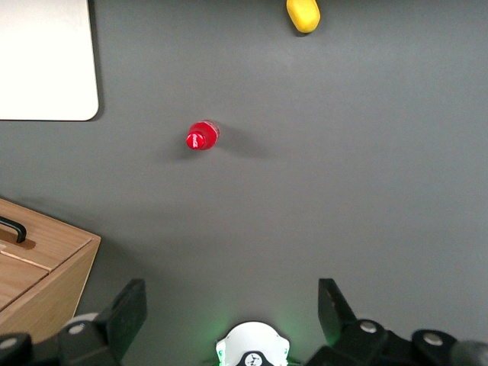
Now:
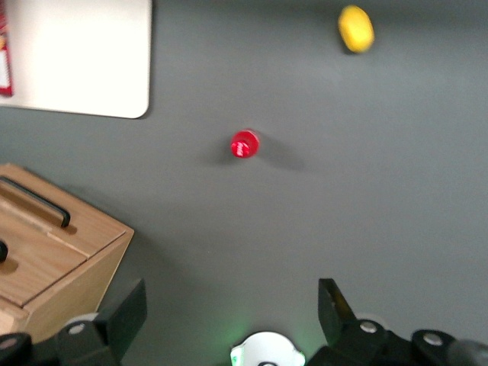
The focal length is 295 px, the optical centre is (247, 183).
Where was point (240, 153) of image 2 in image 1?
[196, 145]
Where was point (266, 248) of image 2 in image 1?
[239, 239]
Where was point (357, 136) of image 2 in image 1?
[316, 118]
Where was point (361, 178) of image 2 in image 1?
[324, 159]
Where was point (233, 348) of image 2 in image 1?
[218, 343]
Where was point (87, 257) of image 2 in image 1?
[48, 270]
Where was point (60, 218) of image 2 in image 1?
[15, 233]
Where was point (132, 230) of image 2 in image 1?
[98, 237]
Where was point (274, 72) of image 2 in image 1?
[227, 59]
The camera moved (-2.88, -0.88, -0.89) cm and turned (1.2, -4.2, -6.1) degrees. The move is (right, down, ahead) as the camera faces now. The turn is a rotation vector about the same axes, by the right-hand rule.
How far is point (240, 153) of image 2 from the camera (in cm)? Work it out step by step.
In image 1: (196, 145)
Lens distortion: small
With the camera's turn undone = (196, 145) rotated by (-1.2, 4.2, 6.1) degrees = (222, 148)
Disparity in x = 222 - 240 = -18 px
Pixels from centre = 222 - 247 = -25 px
Depth = (focal length * move right - pixels from centre * move ahead) / disparity = (295 * (-2.88) - (-25) * (-0.89)) / (-18) = (-849.6 - 22.25) / (-18) = -871.85 / (-18) = 48.4 cm
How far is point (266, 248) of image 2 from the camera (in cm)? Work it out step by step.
In image 1: (239, 239)
Lens distortion: small
With the camera's turn undone = (239, 239) rotated by (-1.2, 4.2, 6.1) degrees = (254, 245)
Disparity in x = 254 - 266 = -12 px
Pixels from centre = 254 - 247 = 7 px
Depth = (focal length * move right - pixels from centre * move ahead) / disparity = (295 * (-2.88) - 7 * (-0.89)) / (-12) = (-849.6 - (-6.23)) / (-12) = -843.37 / (-12) = 70.3 cm
